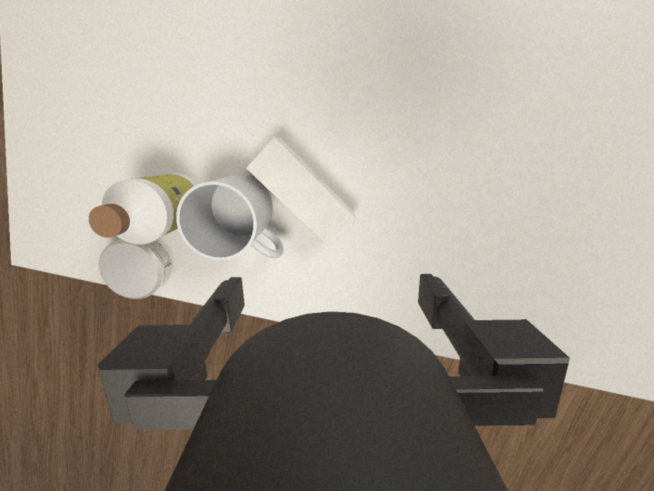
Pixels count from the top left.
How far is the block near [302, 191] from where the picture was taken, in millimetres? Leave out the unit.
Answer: 381
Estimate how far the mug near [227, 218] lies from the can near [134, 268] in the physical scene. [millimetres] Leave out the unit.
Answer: 137
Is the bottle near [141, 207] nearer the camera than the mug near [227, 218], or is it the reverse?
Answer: bottle
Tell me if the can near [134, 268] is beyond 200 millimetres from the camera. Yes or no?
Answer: Yes
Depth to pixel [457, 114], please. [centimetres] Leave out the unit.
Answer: 40.2
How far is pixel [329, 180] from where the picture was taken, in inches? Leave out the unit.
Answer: 16.8
